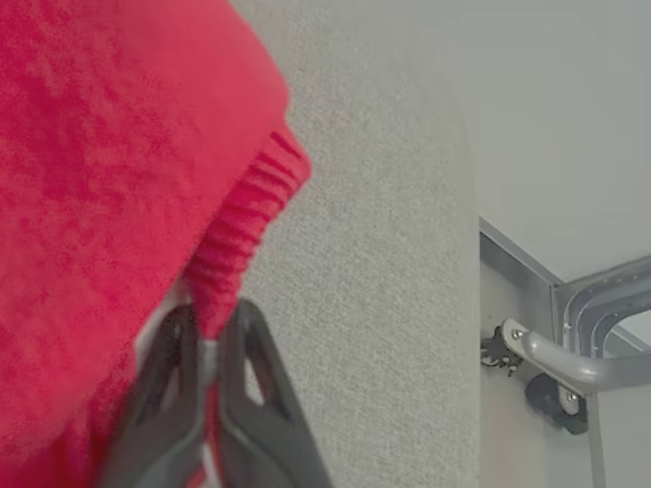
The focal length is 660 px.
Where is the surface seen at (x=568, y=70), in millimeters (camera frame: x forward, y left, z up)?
(746, -253, 184)

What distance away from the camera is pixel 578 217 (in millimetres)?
948

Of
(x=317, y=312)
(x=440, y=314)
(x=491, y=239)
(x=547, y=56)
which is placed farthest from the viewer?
(x=491, y=239)

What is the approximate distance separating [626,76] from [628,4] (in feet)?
0.30

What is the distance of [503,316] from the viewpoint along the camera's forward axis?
41.44 inches

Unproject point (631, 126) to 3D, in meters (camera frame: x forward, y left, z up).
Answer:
(0.803, -0.336, 0.132)

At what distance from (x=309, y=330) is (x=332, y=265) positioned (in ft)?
0.11

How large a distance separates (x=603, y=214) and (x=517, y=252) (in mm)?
130

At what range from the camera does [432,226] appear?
13.19 inches

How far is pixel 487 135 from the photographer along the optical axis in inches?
32.79

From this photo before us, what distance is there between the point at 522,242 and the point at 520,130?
0.759 feet

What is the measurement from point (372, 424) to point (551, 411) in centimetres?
86.4

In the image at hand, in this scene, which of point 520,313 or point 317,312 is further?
point 520,313

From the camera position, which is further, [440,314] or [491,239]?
[491,239]

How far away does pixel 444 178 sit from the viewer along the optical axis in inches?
14.36

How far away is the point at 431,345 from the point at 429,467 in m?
0.05

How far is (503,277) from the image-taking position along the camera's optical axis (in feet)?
3.55

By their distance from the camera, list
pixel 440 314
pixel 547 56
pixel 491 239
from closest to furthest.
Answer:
pixel 440 314 → pixel 547 56 → pixel 491 239

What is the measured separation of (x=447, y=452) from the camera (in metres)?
0.27

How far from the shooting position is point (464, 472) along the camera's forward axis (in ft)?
0.91

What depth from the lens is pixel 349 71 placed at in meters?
0.33

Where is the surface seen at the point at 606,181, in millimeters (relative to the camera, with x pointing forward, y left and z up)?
(884, -339, 78)
